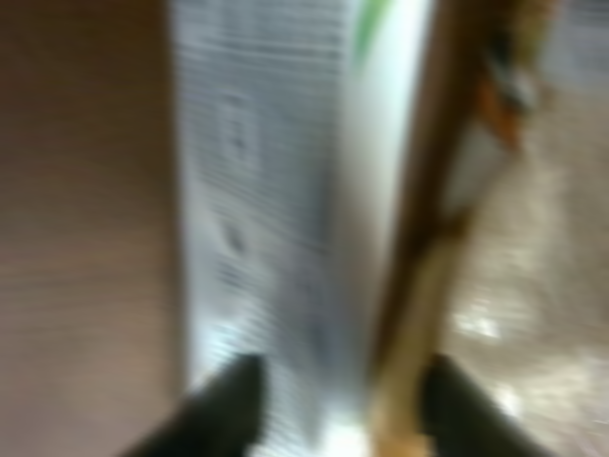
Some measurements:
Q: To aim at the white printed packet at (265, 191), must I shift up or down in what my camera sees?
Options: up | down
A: up
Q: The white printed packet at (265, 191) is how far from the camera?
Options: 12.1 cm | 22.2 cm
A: 12.1 cm
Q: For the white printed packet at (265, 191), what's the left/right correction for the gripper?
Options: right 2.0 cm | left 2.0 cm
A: left 2.0 cm
